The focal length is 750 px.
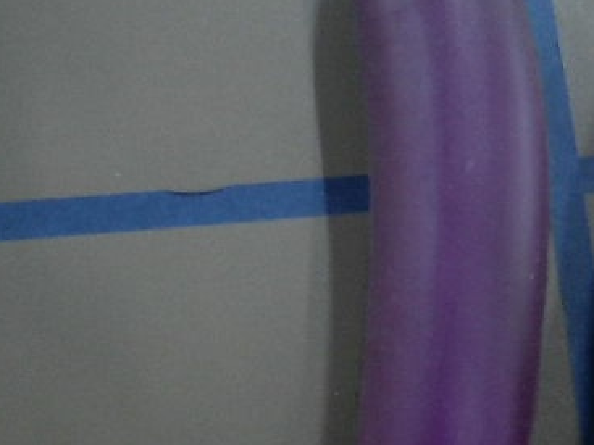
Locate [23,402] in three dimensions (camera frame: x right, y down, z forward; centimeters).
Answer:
(-6.8, 4.5, 18.4)

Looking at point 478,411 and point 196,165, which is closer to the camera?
point 478,411

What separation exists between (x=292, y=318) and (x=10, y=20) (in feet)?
0.355

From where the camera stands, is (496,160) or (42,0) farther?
(42,0)

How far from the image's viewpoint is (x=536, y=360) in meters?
0.165

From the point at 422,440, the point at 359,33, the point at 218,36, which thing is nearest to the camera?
the point at 422,440

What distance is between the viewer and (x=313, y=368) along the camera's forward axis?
0.188 metres

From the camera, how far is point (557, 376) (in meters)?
0.189

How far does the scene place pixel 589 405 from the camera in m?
0.188

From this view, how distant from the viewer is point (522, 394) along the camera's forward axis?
0.159 metres

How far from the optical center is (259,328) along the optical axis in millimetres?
189

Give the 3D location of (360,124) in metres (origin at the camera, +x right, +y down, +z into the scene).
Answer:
(0.017, -0.026, 0.201)

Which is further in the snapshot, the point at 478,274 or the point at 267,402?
the point at 267,402

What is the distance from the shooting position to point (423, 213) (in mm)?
164

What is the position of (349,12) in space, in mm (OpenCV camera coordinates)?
(14, -57, 207)

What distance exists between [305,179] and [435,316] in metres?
0.057

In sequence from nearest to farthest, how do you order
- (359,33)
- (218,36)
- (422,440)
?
(422,440) < (359,33) < (218,36)

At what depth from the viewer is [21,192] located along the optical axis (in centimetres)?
19.5

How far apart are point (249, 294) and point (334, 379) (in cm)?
3.1

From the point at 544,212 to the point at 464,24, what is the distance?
1.80 inches

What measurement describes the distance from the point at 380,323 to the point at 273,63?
78 millimetres

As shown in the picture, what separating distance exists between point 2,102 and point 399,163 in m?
0.105

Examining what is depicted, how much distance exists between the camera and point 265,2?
0.207 meters
